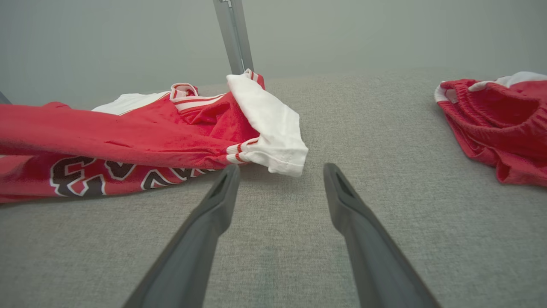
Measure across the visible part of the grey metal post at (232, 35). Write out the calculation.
True size ~ 7.1 cm
Edge pixels: (223, 38), (246, 31)
Size in pixels = sqrt((246 - 223)**2 + (38 - 31)**2) = 24 px
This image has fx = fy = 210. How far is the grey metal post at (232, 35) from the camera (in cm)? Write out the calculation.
Depth = focal length * true size / size in pixels = 210 * 7.1 / 24 = 62.1 cm
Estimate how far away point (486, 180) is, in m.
0.167
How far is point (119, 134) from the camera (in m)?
0.193
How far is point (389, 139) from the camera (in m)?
0.212
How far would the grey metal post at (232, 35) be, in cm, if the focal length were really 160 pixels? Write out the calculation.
Depth = focal length * true size / size in pixels = 160 * 7.1 / 24 = 47.3 cm
